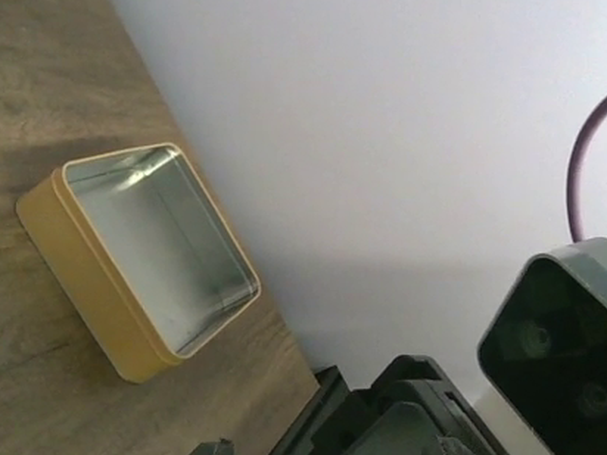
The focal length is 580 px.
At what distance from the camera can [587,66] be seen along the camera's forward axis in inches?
25.03

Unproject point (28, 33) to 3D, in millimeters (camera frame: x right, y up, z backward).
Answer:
(-270, 191, -588)

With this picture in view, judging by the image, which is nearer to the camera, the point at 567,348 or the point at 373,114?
the point at 567,348

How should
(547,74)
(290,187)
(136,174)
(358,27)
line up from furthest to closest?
1. (290,187)
2. (358,27)
3. (547,74)
4. (136,174)

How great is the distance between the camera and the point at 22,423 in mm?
383

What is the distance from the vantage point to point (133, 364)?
0.465m

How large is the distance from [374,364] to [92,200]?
42.9 centimetres

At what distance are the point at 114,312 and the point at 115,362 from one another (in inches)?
1.77

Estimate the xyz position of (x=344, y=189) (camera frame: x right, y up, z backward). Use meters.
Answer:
(0.053, 0.049, -0.754)

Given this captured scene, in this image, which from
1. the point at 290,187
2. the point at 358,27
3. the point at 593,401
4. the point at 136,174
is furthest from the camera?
the point at 290,187

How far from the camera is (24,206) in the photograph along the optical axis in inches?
18.19

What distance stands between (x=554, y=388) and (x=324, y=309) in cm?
66.4

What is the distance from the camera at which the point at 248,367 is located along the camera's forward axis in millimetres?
630

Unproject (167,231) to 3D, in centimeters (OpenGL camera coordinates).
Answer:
(-14.5, -0.5, -62.4)

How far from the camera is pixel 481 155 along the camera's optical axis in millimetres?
691

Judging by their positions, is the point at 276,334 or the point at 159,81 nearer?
the point at 276,334

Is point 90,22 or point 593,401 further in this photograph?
point 90,22

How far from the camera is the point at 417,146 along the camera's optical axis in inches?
28.15

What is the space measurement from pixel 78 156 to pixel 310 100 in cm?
30.7

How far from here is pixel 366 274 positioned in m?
0.763

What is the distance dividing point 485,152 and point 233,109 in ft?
1.089

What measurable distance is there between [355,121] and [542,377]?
0.625 m

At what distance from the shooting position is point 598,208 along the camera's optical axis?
25.58 inches
